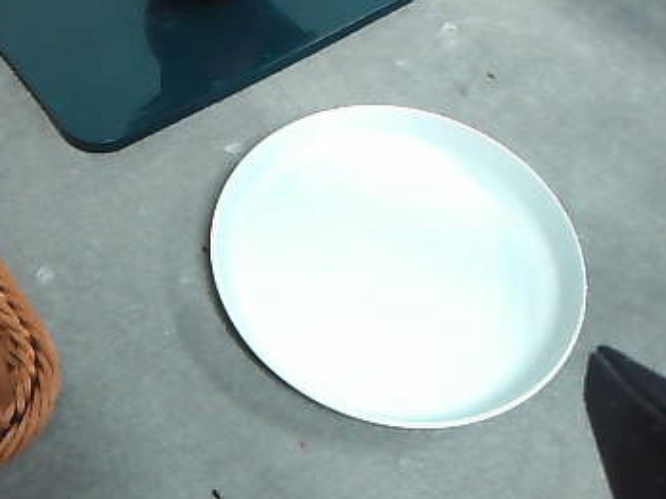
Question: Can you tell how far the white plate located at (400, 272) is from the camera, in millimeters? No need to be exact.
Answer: 443 millimeters

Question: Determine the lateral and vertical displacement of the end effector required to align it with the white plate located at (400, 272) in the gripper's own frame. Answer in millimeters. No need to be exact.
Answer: right by 66 millimeters and down by 134 millimeters

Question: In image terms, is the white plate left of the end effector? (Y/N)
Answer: N

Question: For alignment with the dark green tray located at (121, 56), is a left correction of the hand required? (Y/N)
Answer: Y

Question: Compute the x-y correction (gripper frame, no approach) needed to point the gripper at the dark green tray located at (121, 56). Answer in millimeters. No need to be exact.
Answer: left by 89 millimeters and down by 48 millimeters

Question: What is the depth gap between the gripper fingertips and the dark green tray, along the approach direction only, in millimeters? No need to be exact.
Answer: 405 millimeters

